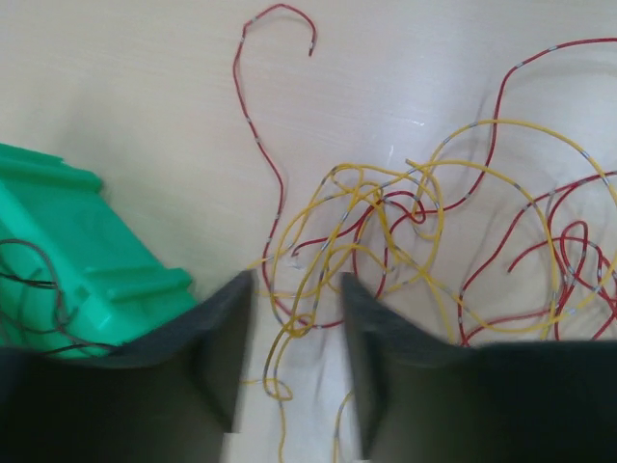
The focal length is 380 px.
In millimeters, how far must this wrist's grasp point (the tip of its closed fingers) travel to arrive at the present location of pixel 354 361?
59

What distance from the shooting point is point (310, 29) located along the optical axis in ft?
0.672

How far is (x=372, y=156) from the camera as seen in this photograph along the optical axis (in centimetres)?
19.6

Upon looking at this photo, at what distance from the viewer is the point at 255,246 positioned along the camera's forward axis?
214 millimetres

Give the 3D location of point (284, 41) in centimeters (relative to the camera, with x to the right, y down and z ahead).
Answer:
(-1.5, -10.8, 20.9)

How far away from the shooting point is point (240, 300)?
115 mm

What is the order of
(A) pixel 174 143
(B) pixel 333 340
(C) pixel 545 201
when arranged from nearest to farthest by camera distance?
(C) pixel 545 201
(B) pixel 333 340
(A) pixel 174 143

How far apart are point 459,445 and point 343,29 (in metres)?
0.209

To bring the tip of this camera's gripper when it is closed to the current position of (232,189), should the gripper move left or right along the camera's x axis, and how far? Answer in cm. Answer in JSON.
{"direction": "left", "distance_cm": 3.9}

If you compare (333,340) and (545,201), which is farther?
(333,340)

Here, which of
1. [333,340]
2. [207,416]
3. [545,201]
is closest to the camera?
[207,416]

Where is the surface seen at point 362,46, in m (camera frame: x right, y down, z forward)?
(0.027, -0.100, 0.197)

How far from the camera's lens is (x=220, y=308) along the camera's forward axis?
0.103 metres

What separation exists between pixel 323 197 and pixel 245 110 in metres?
0.068

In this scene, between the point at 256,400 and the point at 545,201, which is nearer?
the point at 545,201

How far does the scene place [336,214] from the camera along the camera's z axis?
0.202m

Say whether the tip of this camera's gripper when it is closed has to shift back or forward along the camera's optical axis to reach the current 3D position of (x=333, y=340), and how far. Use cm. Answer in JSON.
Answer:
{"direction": "forward", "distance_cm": 5.3}

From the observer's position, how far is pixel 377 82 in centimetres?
19.5

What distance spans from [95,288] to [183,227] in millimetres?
79

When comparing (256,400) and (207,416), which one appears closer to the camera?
(207,416)

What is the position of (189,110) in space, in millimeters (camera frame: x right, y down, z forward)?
(-73, -76, 225)

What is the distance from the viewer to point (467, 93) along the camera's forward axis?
184 millimetres

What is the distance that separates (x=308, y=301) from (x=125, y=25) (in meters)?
0.207

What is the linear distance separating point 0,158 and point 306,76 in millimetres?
155

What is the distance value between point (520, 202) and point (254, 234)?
0.451 ft

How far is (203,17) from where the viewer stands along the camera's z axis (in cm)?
22.2

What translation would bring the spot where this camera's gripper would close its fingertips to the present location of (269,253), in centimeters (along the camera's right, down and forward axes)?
(-1.8, -0.7, 6.2)
